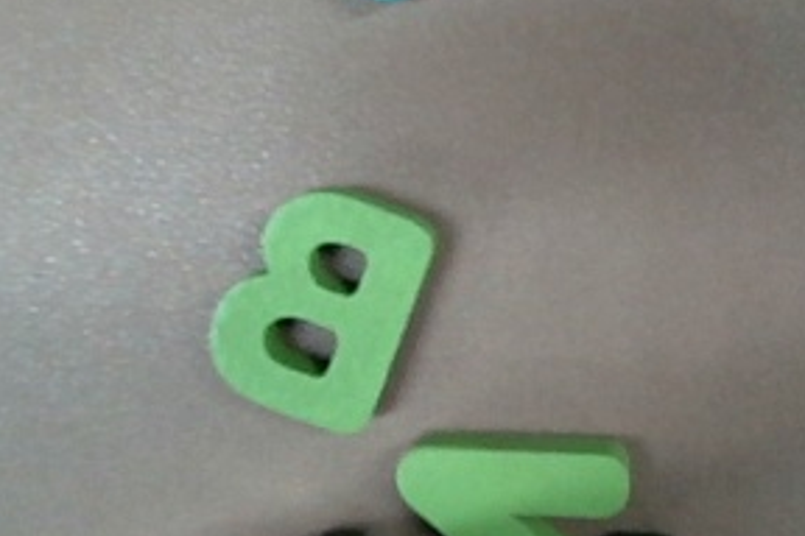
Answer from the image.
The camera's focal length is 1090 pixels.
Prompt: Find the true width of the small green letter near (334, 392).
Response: 2.2 cm

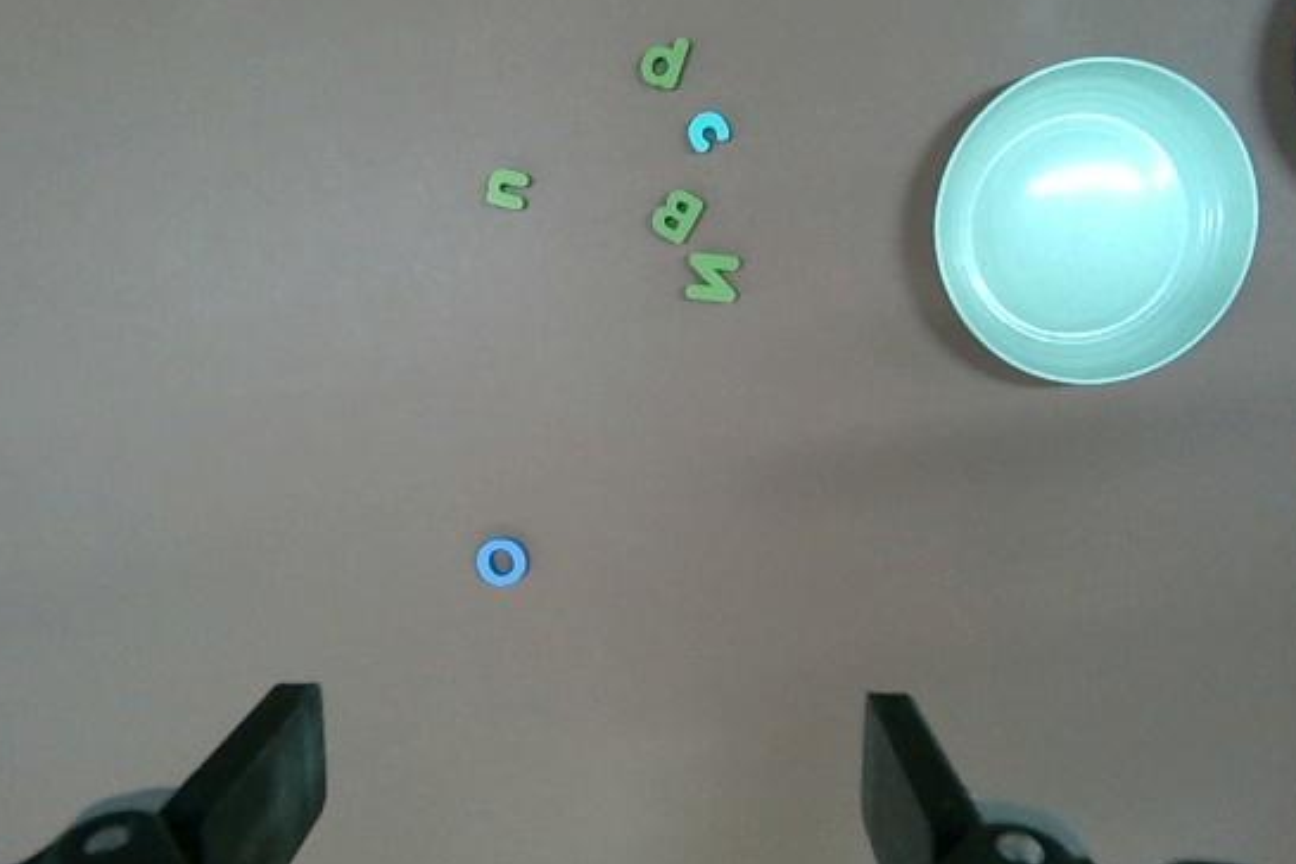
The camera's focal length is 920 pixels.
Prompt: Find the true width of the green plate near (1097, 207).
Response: 19.5 cm

